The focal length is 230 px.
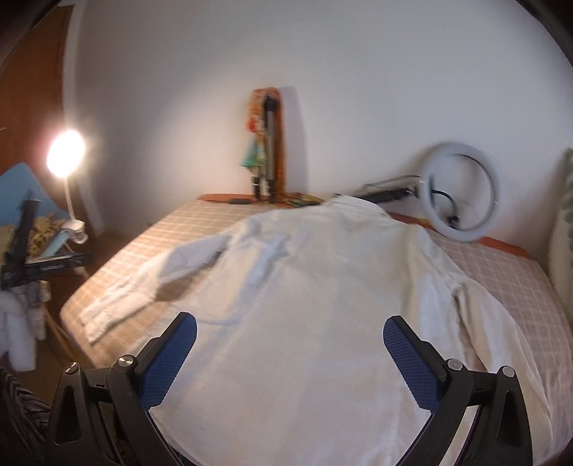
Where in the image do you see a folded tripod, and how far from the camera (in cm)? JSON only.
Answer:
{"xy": [269, 139], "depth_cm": 57.6}

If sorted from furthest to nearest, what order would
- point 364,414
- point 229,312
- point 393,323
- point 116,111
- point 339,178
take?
point 116,111 > point 339,178 > point 229,312 > point 364,414 > point 393,323

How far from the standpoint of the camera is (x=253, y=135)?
0.583 m

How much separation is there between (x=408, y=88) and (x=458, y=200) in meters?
0.320

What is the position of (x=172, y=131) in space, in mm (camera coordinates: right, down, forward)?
(-421, -383, 705)

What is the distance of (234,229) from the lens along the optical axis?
0.484 metres

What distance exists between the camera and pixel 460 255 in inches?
15.99

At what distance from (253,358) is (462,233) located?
547 millimetres

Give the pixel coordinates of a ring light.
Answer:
(461, 191)

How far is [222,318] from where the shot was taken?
284 millimetres

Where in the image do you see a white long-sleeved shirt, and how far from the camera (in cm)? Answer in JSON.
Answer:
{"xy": [314, 316], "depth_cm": 28.9}

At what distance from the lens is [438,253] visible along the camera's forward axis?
0.403 metres

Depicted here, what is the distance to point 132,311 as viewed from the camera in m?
0.296

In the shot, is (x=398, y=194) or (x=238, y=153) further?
(x=238, y=153)

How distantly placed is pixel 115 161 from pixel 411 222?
1.327 m

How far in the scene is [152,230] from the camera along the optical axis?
1.805 ft

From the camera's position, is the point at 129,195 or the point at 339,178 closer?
the point at 339,178

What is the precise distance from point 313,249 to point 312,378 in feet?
0.805

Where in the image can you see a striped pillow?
(569, 228)

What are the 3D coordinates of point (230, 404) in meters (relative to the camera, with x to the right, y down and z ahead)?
(-0.059, 0.177, 0.182)

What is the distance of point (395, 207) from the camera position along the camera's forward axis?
57.5cm
